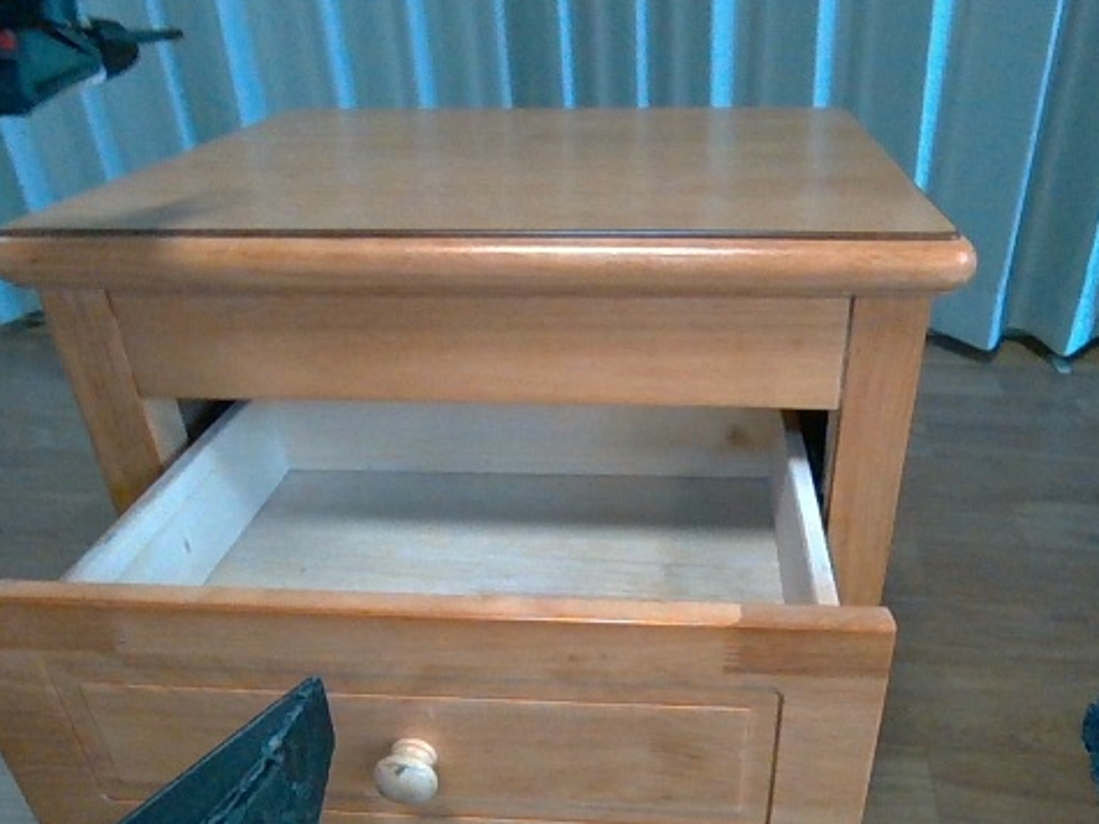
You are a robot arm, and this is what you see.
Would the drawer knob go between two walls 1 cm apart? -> no
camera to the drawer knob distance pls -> 35.7 cm
